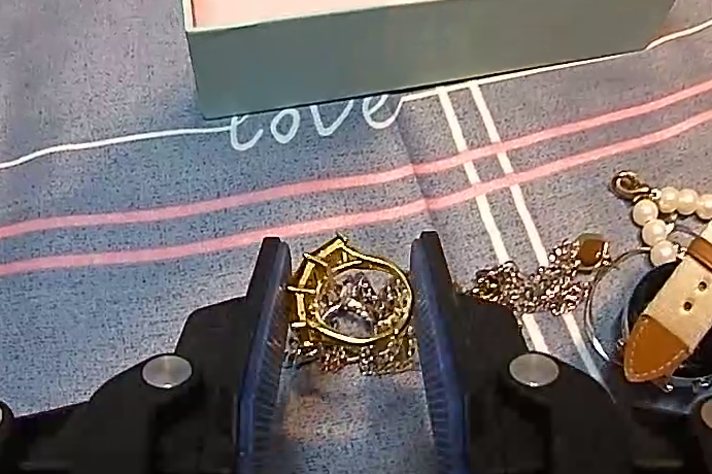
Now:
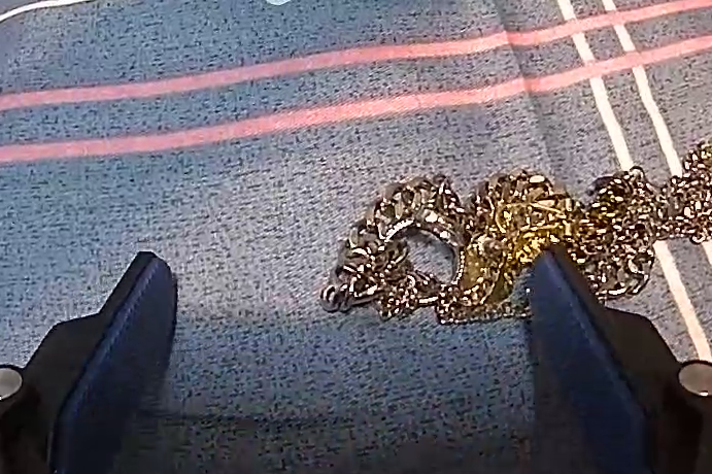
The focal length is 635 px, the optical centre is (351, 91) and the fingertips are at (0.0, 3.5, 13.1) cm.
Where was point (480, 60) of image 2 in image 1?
[392, 187]
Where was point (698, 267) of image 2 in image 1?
[558, 333]
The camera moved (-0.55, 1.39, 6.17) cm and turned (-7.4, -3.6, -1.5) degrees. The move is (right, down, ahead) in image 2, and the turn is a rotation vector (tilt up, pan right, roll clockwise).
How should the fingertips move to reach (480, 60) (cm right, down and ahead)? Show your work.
Same point in image 1: (392, 187)
Lens distortion: small
Corrected for the turn = (392, 187) rotated by (7.4, 3.6, 1.5) degrees = (430, 106)
Disparity in x = 430 - 480 = -50 px
Pixels from centre = 430 - 351 = 79 px
Depth = (focal length * move right - pixels from centre * move ahead) / disparity = (635 * (-0.55) - 79 * 6.17) / (-50) = (-349.25 - 487.43) / (-50) = -836.68 / (-50) = 16.7 cm
Right of the camera = (x - centre x) * depth / focal length = (480 - 351) * 16.7 / 635 = 3.4 cm
Down from the camera = (y - centre y) * depth / focal length = (60 - 91) * 16.7 / 635 = -0.8 cm
From the fingertips = (right, down, depth) - fingertips = (3.4, -0.8, 16.7) - (0.0, 3.5, 13.1) = (3.4, -4.3, 3.6) cm
Between the fingers? no
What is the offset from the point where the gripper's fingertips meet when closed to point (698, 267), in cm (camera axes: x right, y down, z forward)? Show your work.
Same point in image 1: (558, 333)
Lens distortion: too large to triangulate
Estimated depth ~ 13.3 cm
Right of the camera ~ 8.4 cm
Down from the camera ~ 4.3 cm
From the fingertips = (right, down, depth) - fingertips = (8.4, 4.3, 13.3) - (0.0, 3.5, 13.1) = (8.4, 0.8, 0.2) cm
Between the fingers? no
